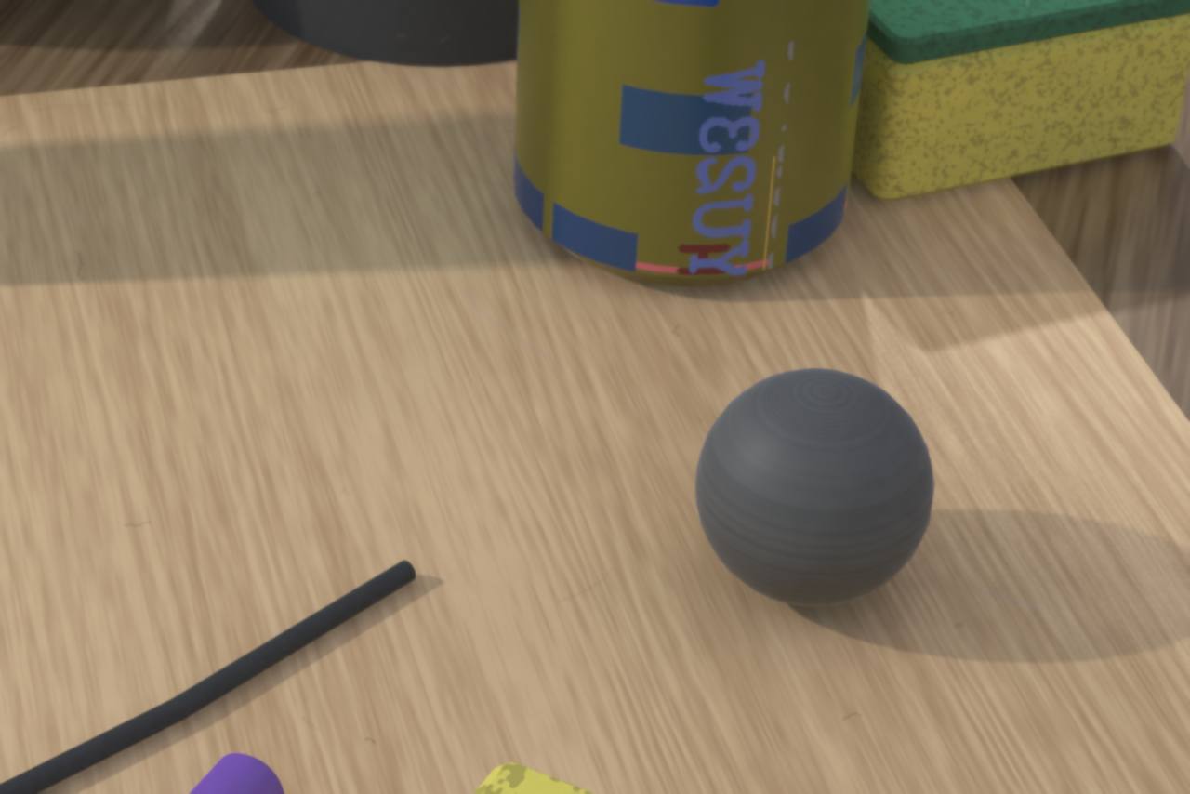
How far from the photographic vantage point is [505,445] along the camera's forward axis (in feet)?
1.67

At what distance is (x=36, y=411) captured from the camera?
0.51 meters

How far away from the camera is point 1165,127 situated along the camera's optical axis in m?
0.60

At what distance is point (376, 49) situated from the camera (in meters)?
0.62

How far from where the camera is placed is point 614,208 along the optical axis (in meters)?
0.54

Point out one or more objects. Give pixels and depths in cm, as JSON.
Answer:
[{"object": "ball", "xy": [814, 487], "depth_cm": 45.0}]

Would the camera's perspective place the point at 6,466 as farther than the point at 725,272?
No

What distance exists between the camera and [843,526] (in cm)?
45.1

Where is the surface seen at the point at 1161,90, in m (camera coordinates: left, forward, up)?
(-0.120, 0.594, 0.065)

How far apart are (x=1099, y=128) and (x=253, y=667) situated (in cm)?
23.6

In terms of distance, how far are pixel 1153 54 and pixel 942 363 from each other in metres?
0.10

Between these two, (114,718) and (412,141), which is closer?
(114,718)

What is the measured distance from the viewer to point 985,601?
47.9cm

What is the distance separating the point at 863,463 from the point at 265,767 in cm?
10.7

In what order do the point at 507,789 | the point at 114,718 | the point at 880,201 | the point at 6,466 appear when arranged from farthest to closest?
the point at 880,201 → the point at 6,466 → the point at 114,718 → the point at 507,789

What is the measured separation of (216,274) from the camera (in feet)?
1.80

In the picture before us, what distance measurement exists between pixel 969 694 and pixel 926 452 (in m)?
0.04

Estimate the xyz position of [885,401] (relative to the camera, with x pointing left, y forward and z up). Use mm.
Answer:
(-48, 462, -1)
